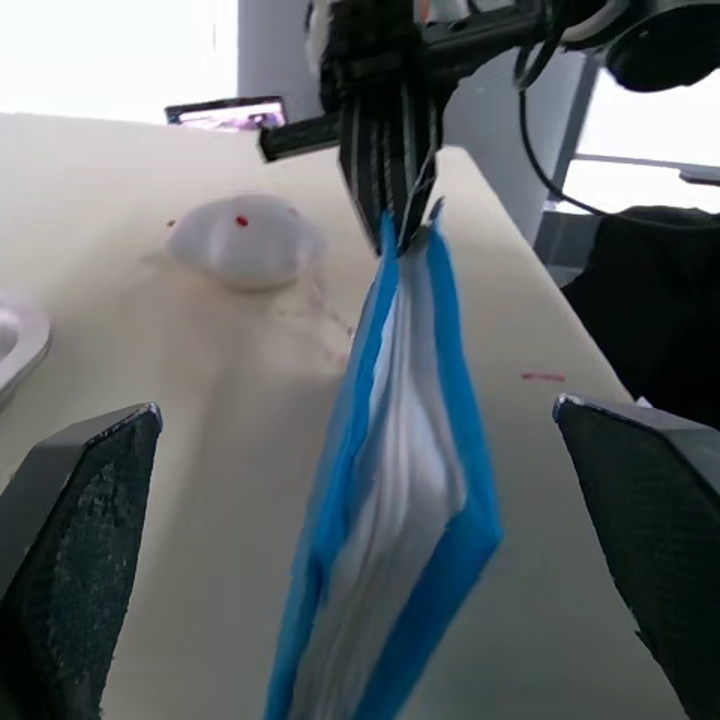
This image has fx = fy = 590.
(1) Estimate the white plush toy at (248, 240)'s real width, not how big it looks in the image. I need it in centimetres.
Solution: about 7.3 cm
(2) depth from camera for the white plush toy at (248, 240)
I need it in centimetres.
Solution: about 32.3 cm
